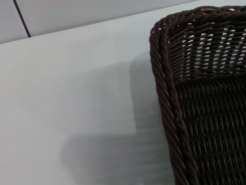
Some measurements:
What's the depth of the bare table @ 77,96 in this frame (m)?
0.386m

Please estimate how far the basket @ 199,96 lies from the bare table @ 77,96. In m, please.
0.195m

Let me know the depth of the basket @ 199,96. In m, please.
0.367m

Depth reading at the spot at pixel 219,83 (m)?
0.379m

Depth-wise, the spot at pixel 68,48 or the spot at pixel 198,70: which comes first?
the spot at pixel 198,70

